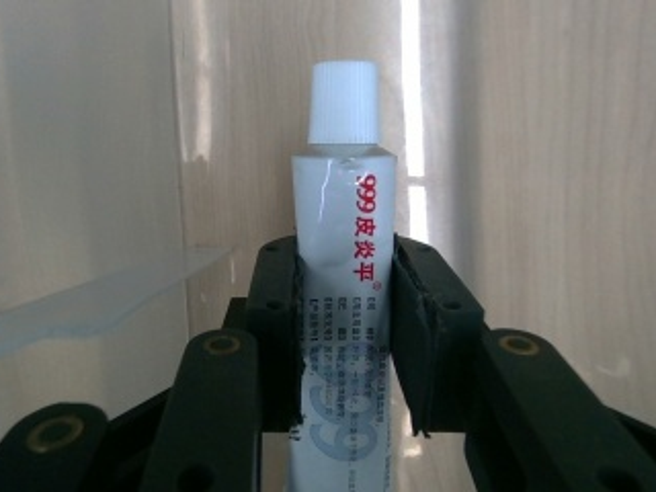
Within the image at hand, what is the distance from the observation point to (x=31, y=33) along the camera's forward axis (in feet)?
0.423

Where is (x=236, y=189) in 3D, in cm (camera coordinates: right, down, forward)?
(-2.9, -1.8, 13.8)

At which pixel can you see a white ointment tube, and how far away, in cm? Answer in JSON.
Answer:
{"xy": [343, 247], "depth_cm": 9.1}

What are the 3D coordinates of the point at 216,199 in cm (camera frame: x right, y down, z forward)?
(-3.5, -1.4, 13.8)

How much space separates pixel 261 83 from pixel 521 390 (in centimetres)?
11.0

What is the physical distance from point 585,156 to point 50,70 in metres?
0.166

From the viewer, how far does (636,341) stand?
0.487 ft

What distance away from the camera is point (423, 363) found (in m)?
0.080

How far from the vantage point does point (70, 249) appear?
138mm

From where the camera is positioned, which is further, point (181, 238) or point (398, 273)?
point (181, 238)

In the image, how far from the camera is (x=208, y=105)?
0.134 metres

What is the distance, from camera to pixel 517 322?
0.146m

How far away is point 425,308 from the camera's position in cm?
8.2

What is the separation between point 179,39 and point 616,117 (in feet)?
0.441

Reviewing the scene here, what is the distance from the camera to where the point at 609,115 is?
13.9cm

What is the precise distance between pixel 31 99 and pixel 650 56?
188 millimetres
